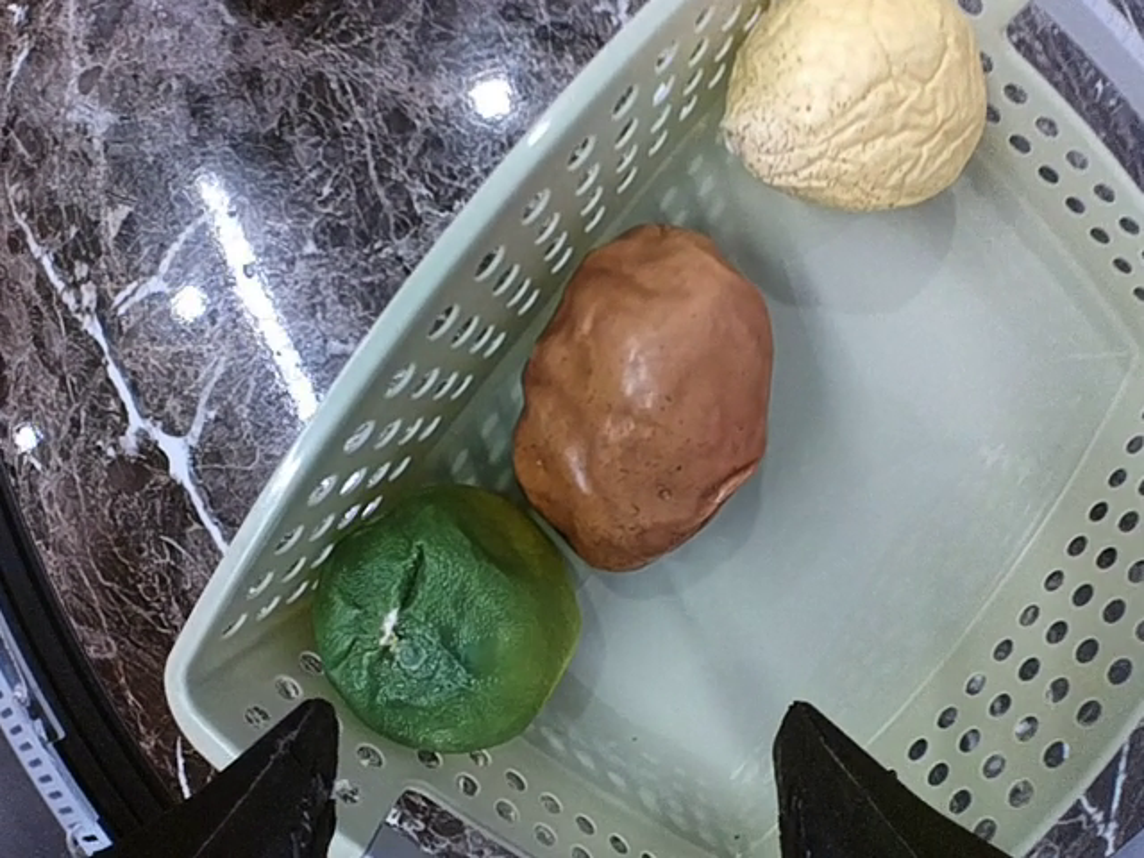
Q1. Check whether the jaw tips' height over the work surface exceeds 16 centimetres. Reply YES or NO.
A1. NO.

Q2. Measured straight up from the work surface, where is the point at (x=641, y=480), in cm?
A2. It's 5.6 centimetres up.

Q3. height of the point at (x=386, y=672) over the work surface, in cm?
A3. Its height is 5.7 centimetres.

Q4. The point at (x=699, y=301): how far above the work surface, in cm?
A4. It's 5.9 centimetres up.

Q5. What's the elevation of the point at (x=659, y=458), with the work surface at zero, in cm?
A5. It's 5.8 centimetres up.

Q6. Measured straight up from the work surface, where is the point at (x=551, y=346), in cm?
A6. Its height is 4.7 centimetres.

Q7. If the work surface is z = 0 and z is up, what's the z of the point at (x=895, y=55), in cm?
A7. It's 7.1 centimetres up.

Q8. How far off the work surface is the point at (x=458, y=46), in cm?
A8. Its height is 0.0 centimetres.

